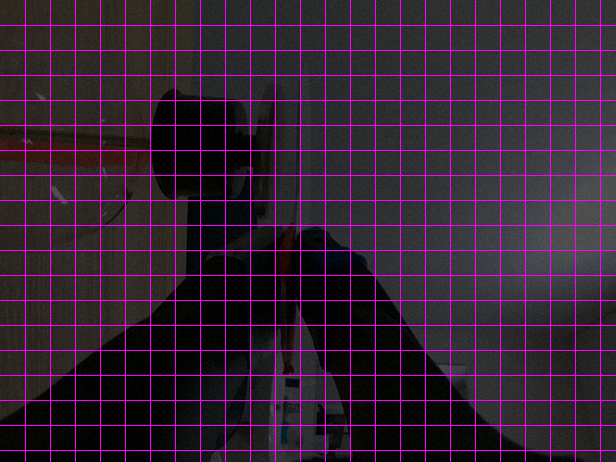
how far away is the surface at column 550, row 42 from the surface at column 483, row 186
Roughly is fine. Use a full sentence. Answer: The 3D distance between the surface at column 483, row 186 and the surface at column 550, row 42 comes to 0.6 m.
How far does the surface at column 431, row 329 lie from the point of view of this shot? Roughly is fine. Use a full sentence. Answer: Seen from the camera, the surface at column 431, row 329 lies at a depth of 2.8 m.
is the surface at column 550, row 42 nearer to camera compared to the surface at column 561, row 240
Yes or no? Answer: yes
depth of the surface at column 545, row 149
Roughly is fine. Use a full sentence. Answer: The camera is separated from the surface at column 545, row 149 by 1.4 m.
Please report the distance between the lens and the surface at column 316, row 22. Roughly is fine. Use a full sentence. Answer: The estimated depth of the surface at column 316, row 22 from the camera is 1.1 m.
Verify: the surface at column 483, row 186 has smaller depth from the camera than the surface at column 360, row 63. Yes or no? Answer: no
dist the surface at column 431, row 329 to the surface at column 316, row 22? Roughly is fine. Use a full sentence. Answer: The surface at column 431, row 329 and the surface at column 316, row 22 sit about 2.2 m from each other.
